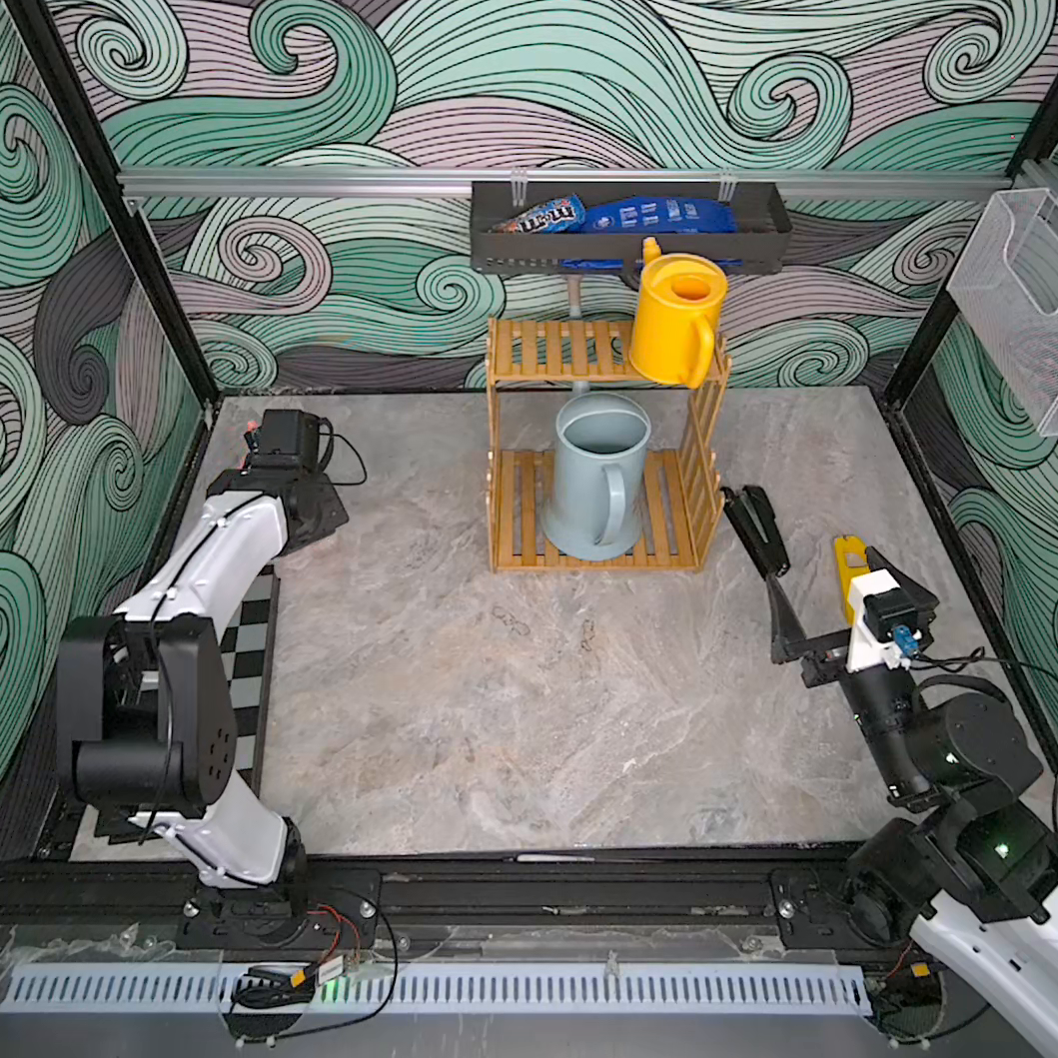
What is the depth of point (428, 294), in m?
1.142
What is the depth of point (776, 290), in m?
1.124
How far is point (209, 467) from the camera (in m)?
1.136
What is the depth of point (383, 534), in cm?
106.2
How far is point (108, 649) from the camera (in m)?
0.458
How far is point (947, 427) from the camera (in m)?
1.143
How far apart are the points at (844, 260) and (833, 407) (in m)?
0.254
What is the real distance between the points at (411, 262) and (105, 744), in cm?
80.1
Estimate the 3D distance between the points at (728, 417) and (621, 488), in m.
0.453
